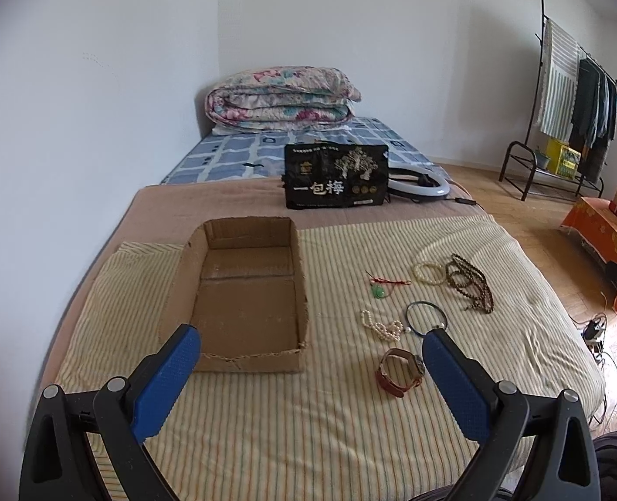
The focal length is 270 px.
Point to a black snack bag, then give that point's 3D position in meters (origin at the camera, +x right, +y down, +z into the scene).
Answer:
[336, 176], at (0.062, -0.164, 0.577)

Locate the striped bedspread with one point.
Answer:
(308, 422)

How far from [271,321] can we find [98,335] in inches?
11.27

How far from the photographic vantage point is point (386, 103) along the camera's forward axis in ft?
5.183

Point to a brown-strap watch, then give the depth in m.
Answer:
(399, 372), 0.304 m

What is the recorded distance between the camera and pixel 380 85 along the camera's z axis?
1.499 metres

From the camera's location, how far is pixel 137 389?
64mm

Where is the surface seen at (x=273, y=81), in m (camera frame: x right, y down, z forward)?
(-0.159, -0.769, 1.041)

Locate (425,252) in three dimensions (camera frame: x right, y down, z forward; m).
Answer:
(0.223, 0.003, 0.483)

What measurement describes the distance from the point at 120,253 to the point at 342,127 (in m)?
1.192

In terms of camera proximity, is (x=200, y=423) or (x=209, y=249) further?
(x=209, y=249)

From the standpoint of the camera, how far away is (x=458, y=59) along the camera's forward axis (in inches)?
52.50

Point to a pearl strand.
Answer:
[382,328]

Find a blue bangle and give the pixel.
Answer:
[428, 317]

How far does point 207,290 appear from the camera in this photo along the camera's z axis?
1.306ft

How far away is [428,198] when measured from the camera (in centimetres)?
64.2

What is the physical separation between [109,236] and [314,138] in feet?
2.983

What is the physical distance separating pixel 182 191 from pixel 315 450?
676 millimetres

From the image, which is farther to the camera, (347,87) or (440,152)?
(440,152)

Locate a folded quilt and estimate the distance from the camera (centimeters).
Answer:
[282, 100], 112.8 centimeters

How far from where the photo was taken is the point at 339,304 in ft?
1.275

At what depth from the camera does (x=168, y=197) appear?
63.6 centimetres

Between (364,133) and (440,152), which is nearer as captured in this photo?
(364,133)
